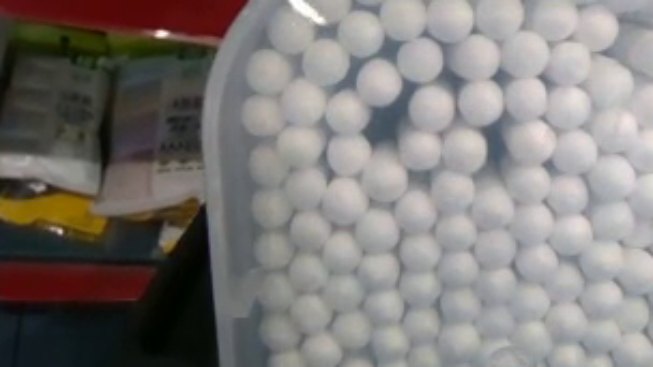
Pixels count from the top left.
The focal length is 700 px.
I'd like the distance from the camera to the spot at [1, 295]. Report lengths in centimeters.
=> 69.3
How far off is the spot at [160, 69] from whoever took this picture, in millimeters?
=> 733
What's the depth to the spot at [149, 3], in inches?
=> 14.3
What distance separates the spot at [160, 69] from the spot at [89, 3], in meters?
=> 0.379
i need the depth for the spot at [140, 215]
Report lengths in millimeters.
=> 695
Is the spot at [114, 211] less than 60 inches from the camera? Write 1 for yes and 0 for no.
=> 1
